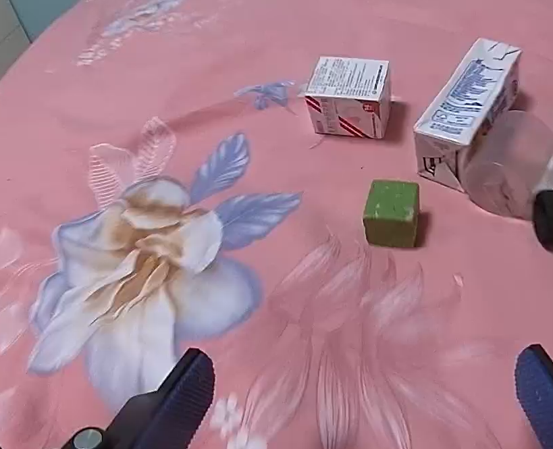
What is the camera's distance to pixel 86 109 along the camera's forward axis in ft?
1.63

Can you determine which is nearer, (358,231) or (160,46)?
(358,231)

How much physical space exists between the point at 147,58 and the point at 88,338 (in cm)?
42.9

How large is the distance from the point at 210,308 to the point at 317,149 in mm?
144

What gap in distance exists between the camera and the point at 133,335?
9.68 inches

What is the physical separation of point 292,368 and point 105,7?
1152 millimetres

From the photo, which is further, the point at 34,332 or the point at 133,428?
the point at 34,332

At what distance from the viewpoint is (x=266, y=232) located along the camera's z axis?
26.6 centimetres

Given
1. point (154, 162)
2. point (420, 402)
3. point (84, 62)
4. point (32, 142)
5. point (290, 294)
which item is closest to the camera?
point (420, 402)

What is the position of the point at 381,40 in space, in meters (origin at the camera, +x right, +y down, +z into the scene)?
(0.105, -0.200, 0.404)

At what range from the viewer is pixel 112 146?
0.40 metres

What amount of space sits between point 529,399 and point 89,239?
326mm

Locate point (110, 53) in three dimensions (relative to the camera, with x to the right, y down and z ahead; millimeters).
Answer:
(-302, -292, 638)

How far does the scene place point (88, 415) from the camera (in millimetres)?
220

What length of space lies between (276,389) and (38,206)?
0.33 metres

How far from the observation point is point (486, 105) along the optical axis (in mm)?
231

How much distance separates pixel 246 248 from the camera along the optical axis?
262 millimetres

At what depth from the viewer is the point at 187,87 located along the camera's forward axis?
1.422ft

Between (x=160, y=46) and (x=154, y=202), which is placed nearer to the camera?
(x=154, y=202)

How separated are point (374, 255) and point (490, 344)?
0.282ft

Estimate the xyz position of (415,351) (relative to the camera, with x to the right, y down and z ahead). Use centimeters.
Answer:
(6.7, 6.3, 18.9)

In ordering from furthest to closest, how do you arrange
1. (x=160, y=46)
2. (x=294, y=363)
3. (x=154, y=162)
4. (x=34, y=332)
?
(x=160, y=46) > (x=154, y=162) > (x=34, y=332) > (x=294, y=363)

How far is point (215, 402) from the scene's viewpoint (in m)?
0.20
